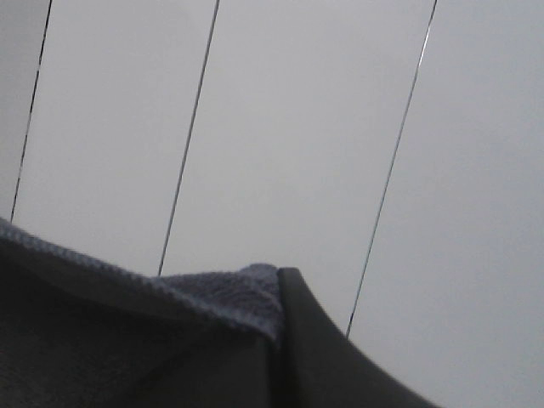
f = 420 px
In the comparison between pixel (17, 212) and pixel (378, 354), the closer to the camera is pixel (378, 354).
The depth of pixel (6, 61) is 34.6 inches.
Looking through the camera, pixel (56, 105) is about 34.3 inches away.
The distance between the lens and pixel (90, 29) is 33.0 inches.
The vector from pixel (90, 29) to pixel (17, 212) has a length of 16.5 inches.
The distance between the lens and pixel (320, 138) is 30.4 inches.
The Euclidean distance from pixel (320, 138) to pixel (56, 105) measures 21.3 inches.
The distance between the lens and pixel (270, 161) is 31.3 inches.
